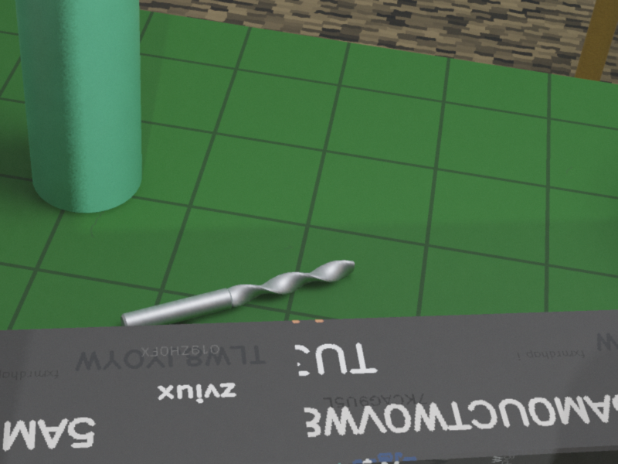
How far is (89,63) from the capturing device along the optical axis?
33.7 cm

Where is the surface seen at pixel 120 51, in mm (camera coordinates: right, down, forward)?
(-52, -50, 340)

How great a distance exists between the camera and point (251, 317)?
0.350 m

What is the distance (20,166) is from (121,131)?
4.8cm

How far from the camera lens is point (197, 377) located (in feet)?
0.933

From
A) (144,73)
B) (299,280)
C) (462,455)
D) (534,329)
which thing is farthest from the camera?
(144,73)

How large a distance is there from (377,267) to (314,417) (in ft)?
0.319

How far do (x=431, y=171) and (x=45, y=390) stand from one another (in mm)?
170

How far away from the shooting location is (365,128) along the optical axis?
0.417 metres

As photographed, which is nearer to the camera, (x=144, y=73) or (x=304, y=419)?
(x=304, y=419)

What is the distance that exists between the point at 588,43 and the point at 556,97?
0.914 meters

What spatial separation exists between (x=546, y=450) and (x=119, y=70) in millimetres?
158

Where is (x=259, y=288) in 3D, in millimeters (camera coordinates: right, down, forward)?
(-14, 16, 351)

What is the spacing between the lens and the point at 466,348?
11.73 inches

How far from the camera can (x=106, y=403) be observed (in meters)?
0.277

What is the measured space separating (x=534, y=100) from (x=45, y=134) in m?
0.177

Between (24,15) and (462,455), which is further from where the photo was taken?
(24,15)

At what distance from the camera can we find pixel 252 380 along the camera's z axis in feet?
0.935

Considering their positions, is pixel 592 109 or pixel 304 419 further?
pixel 592 109

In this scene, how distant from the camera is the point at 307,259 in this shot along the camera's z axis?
1.210ft

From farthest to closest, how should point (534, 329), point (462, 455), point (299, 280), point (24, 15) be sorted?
point (299, 280) > point (24, 15) > point (534, 329) > point (462, 455)

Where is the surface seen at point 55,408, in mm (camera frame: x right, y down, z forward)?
(-57, 40, 275)

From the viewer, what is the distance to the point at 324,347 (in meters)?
0.294
